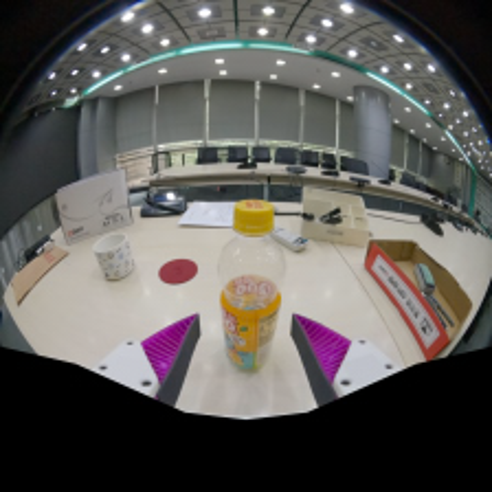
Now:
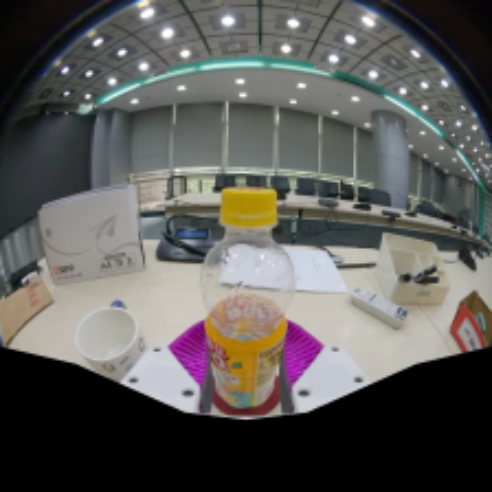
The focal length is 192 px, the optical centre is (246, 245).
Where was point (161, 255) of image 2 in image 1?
[143, 214]
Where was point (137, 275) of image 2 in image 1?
[127, 228]
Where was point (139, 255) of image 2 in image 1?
[128, 215]
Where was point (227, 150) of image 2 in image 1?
[208, 124]
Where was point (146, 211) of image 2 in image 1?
[133, 188]
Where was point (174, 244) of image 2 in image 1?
[153, 206]
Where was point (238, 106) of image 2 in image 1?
[219, 82]
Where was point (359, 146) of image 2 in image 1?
[341, 117]
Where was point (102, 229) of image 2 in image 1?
[103, 199]
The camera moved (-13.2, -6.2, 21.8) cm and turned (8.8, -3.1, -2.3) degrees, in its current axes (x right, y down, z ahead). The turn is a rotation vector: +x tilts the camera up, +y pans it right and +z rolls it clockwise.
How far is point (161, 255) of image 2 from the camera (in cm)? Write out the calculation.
Match in image 1: (143, 214)
Lens distortion: too large to triangulate
Depth ≈ 52.1 cm
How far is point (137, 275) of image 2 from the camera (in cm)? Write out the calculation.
Match in image 1: (127, 228)
Lens distortion: too large to triangulate
Depth ≈ 43.0 cm
